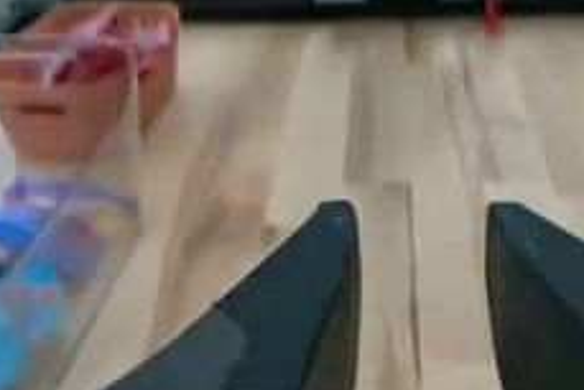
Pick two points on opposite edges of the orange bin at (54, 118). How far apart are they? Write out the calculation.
True size ≈ 15.0 cm
Opposite edges: (1, 123), (179, 23)
Apparent size = √((179 - 1)² + (123 - 23)²) = 204 px
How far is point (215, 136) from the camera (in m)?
0.586
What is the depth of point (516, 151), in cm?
55.2
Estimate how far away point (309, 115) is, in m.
0.609
